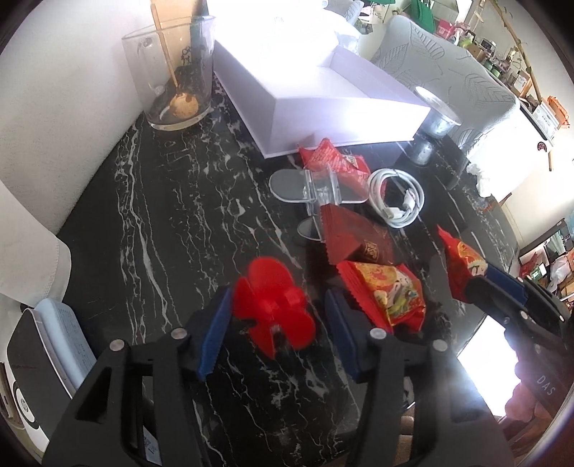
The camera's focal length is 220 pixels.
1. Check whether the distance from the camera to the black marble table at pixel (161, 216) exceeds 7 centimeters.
Yes.
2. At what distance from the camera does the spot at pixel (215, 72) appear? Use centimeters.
It's roughly 25.9 centimeters from the lens.
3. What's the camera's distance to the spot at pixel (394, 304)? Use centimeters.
11.1 centimeters from the camera.
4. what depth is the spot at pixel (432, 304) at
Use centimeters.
14.2 centimeters from the camera.
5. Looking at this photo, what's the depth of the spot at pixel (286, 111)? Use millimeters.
148 millimeters or so.
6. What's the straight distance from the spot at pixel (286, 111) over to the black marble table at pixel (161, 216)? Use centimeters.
I'd say 12.1 centimeters.
